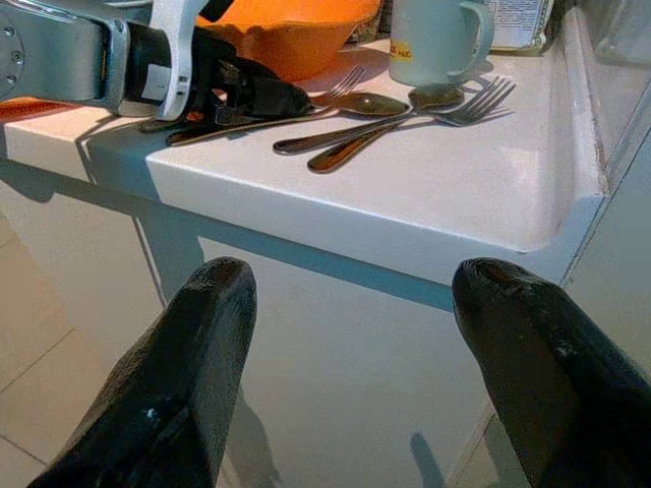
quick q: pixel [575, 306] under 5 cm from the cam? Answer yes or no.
No.
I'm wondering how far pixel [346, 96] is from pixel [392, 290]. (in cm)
Estimated: 17.5 cm.
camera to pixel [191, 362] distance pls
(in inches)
I'd say 2.5 in.
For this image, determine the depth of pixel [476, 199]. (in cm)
Pixel [476, 199] sits about 22.3 cm away.
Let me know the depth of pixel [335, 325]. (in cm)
Pixel [335, 325] sits about 30.3 cm away.
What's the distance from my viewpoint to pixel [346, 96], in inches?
13.5 in or so.
